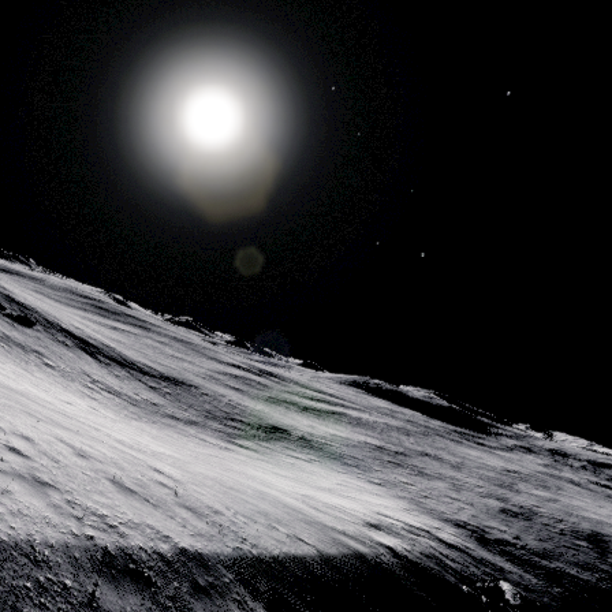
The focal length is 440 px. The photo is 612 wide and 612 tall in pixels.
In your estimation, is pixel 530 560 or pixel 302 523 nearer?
pixel 302 523

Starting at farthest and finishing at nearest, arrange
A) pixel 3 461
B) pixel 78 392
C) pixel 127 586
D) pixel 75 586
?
pixel 78 392
pixel 3 461
pixel 127 586
pixel 75 586

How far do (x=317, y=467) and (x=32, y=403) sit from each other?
27.2 metres

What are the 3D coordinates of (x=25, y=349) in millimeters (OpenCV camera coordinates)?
(-21462, 3342, 31190)

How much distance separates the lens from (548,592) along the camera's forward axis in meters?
28.6

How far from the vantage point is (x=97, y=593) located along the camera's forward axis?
5235 mm

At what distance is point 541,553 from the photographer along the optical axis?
1425 inches

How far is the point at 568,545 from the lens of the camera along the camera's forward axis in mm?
41533

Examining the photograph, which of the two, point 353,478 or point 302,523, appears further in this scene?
point 353,478

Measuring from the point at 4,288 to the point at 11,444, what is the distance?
1918 inches

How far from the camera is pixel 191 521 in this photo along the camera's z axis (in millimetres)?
9259

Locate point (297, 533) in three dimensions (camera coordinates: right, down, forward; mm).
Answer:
(-340, 6942, 13462)

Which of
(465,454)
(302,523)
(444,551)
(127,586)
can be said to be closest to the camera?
(127,586)

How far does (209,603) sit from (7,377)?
16.0m

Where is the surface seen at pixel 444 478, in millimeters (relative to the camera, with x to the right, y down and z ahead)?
(15571, 19908, 52651)

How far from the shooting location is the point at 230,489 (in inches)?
571

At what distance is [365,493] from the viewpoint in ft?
107

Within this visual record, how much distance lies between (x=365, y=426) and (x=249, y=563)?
68621 millimetres

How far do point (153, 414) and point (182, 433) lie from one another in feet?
14.2

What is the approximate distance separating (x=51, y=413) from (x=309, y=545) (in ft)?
28.9

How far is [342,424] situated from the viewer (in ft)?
235

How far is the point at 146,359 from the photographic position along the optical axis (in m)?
57.0
